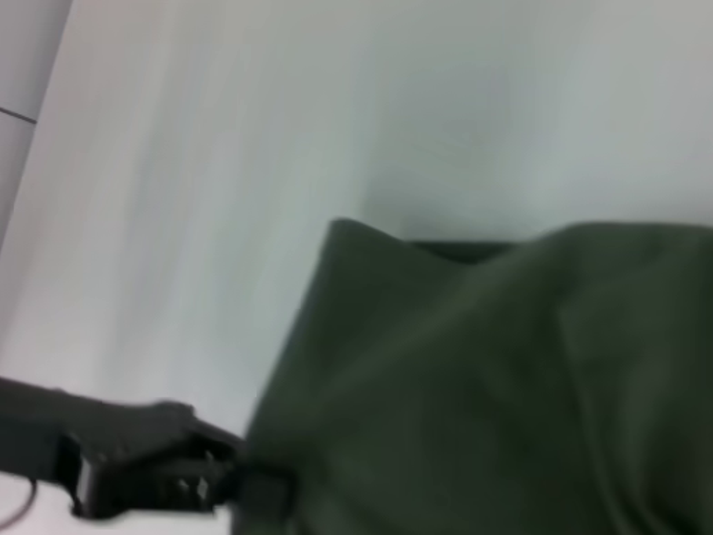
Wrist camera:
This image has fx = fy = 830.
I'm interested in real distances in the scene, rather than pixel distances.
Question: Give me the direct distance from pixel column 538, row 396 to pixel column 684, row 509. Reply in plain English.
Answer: Straight-line distance, pixel column 538, row 396 to pixel column 684, row 509: 67 mm.

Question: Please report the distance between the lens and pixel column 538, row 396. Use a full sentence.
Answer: Pixel column 538, row 396 appears at a camera distance of 314 mm.

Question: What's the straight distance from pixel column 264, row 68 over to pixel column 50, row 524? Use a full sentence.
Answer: The distance from pixel column 264, row 68 to pixel column 50, row 524 is 359 mm.

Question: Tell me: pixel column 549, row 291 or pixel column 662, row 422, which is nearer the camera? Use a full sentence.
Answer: In the comparison between pixel column 549, row 291 and pixel column 662, row 422, the closer to the camera is pixel column 662, row 422.

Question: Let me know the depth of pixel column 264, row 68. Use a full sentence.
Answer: Pixel column 264, row 68 appears at a camera distance of 554 mm.

